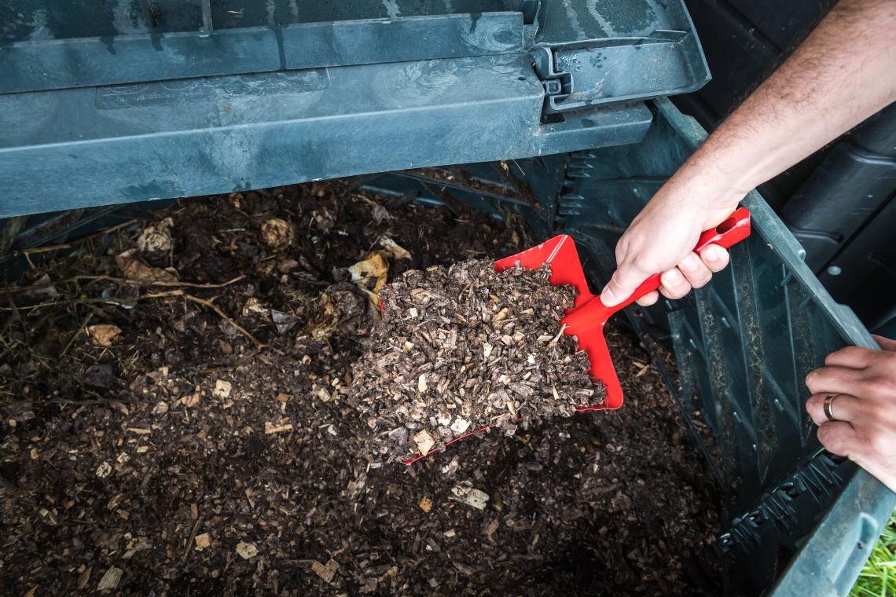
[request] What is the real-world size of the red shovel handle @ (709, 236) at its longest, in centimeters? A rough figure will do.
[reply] 13 centimeters
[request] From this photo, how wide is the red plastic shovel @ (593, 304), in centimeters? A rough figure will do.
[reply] 17 centimeters
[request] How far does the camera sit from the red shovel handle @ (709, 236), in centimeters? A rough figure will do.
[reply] 55 centimeters
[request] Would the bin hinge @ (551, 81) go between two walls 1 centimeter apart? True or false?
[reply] false
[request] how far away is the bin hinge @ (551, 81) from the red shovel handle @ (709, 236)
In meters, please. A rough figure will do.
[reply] 0.18 meters
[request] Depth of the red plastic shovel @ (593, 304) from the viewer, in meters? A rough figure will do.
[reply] 0.67 meters
